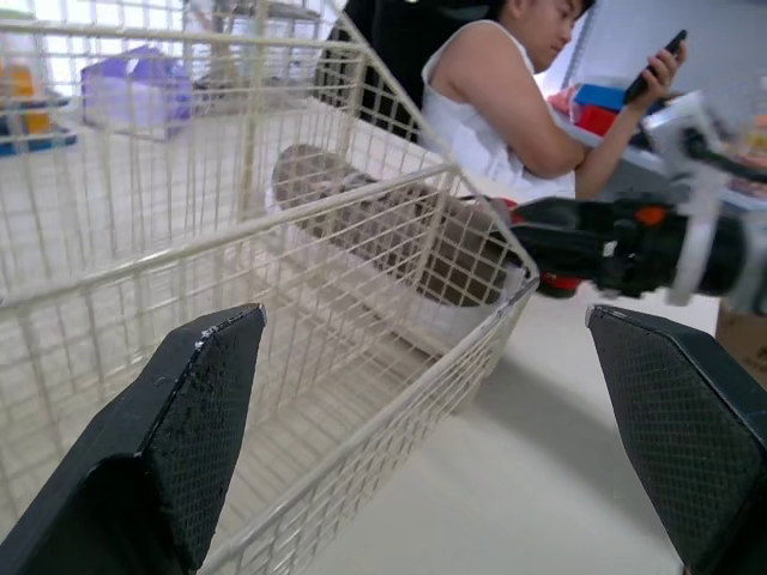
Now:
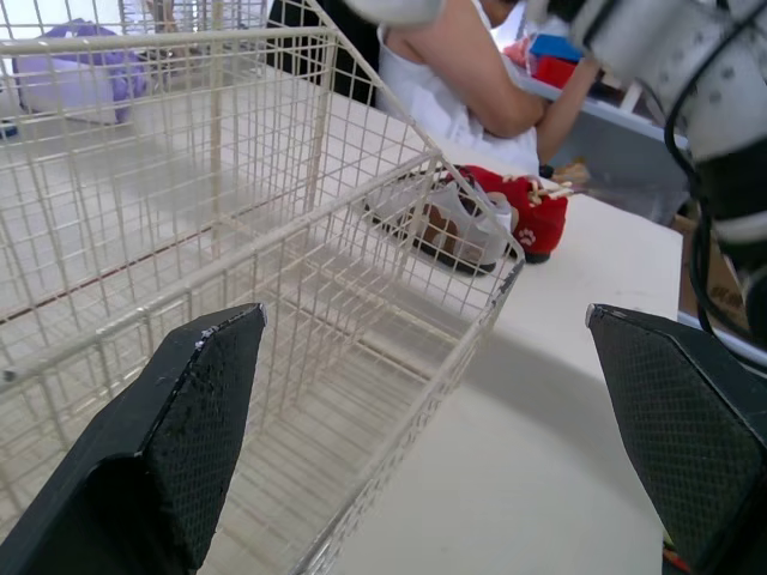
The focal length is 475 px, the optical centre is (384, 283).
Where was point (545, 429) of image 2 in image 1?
[550, 461]
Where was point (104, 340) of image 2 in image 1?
[91, 286]
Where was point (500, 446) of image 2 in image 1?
[499, 472]
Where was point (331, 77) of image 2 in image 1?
[359, 94]
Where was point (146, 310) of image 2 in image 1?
[136, 264]
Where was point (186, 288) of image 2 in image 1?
[177, 248]
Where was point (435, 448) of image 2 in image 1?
[430, 466]
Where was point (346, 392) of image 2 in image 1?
[347, 400]
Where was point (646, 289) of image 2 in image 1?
hidden
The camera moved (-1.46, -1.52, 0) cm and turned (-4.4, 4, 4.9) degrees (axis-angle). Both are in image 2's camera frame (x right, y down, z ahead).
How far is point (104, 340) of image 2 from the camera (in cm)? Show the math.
Same point in image 1: (91, 286)
Lens distortion: small
Without the rotation = (91, 286) rotated by (4.4, -4, -4.9) degrees = (43, 276)
Parallax in y = 276 - 340 = -64 px
Pixels from centre = 276 - 283 = -7 px
Depth = (focal length * move down - pixels from centre * move ahead) / parallax = (475 * (-1.52) - (-7) * 0) / (-64) = (-722 - 0) / (-64) = -722 / (-64) = 11.3 cm
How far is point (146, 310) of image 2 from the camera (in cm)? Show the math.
Same point in image 1: (136, 264)
Lens distortion: small
Without the rotation = (136, 264) rotated by (4.4, -4, -4.9) degrees = (89, 250)
Parallax in y = 250 - 310 = -60 px
Pixels from centre = 250 - 283 = -33 px
Depth = (focal length * move down - pixels from centre * move ahead) / parallax = (475 * (-1.52) - (-33) * 0) / (-60) = (-722 - 0) / (-60) = -722 / (-60) = 12.0 cm
